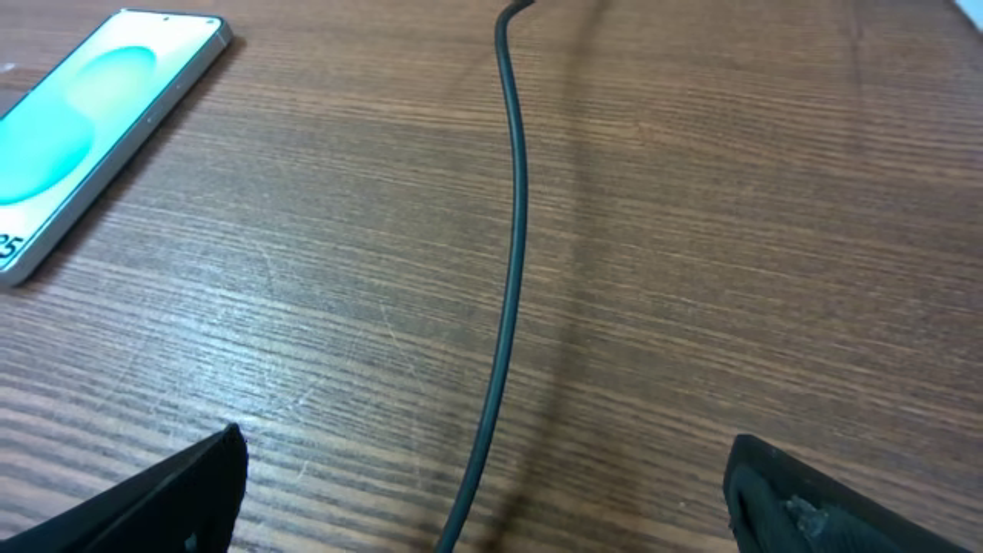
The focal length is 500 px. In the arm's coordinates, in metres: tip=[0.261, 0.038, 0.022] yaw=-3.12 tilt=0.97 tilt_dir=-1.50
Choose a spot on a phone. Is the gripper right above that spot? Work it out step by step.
Phone: at (77, 128)
Going straight down, the gripper lands at: (496, 484)
Gap right in the image ~ -0.167 m
Gap up in the image ~ 0.130 m
Image right, in the arm's axes = (cos(yaw), sin(yaw)) = (cos(-3.12), sin(-3.12)) = (-1.000, -0.022)
Image up, in the arm's axes = (-sin(yaw), cos(yaw)) = (0.022, -1.000)
Move = gap right * image right + gap up * image up = -0.167 * (-1.000, -0.022) + 0.130 * (0.022, -1.000) = (0.170, -0.126) m
New position = tip + move = (0.261, 0.038) + (0.170, -0.126) = (0.431, -0.088) m
Length of the move = sqrt(0.170**2 + (-0.126)**2) = 0.212 m
Lined up (within 0.02 m)? 0.212 >= 0.02, so no
